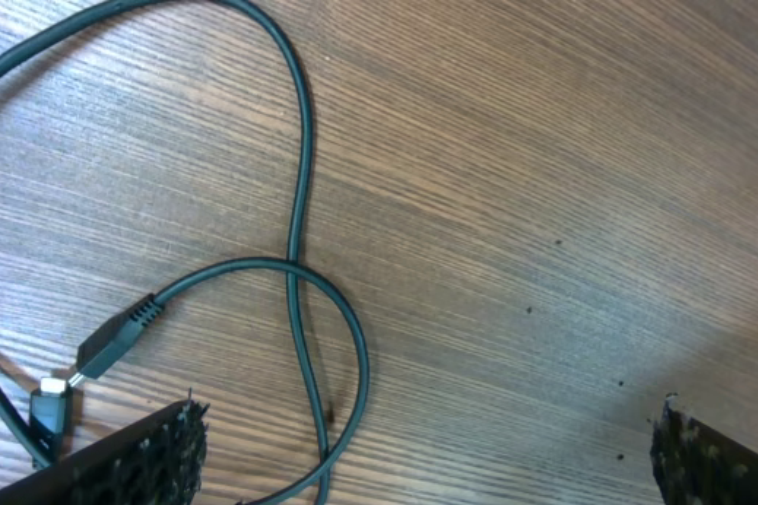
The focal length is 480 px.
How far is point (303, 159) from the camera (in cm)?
22.2
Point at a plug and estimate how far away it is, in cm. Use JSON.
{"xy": [111, 340], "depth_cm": 20.7}
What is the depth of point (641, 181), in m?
0.27
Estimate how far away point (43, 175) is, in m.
0.20
